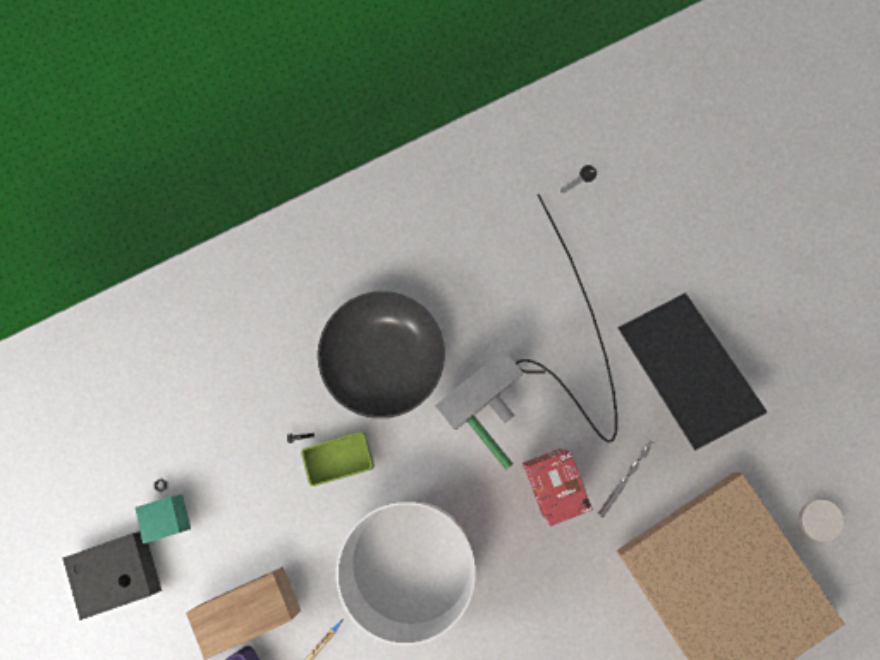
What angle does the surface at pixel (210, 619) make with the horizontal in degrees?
0°
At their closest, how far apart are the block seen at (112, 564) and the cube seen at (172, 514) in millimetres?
9 mm
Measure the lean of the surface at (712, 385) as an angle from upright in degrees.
69°
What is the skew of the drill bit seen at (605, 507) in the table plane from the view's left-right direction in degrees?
54°
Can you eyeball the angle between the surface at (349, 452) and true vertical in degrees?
90°
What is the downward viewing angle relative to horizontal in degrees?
83°
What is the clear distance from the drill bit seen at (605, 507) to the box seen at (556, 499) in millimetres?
23 mm
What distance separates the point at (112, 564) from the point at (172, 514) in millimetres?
82 mm
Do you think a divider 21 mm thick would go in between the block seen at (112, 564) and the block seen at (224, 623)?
yes
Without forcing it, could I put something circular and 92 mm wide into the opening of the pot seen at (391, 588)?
yes
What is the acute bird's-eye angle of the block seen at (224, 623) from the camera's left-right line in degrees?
24°
